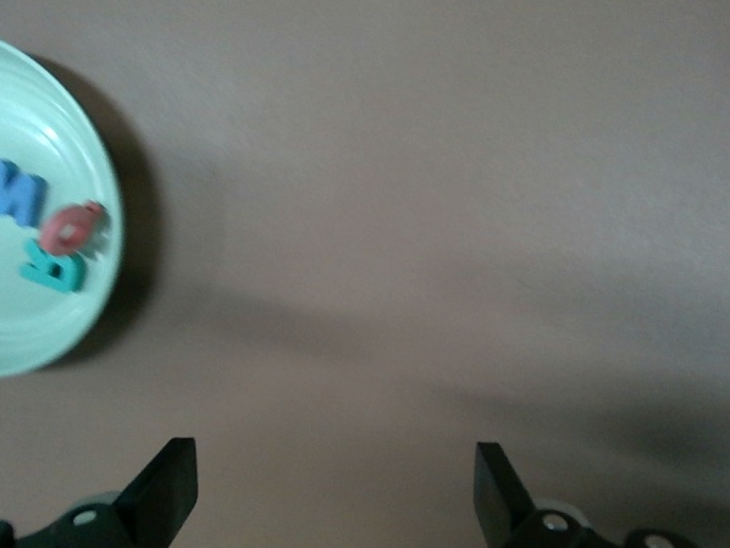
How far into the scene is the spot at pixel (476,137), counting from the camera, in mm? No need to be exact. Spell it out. two hundred sixty-seven millimetres
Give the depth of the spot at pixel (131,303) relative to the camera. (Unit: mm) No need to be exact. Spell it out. two hundred ninety-eight millimetres
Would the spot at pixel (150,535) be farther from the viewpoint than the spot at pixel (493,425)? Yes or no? no
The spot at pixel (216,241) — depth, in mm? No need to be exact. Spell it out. two hundred eighty-eight millimetres
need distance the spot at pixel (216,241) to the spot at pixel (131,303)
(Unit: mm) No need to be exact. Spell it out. seventy millimetres
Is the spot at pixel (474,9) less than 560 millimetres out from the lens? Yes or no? yes
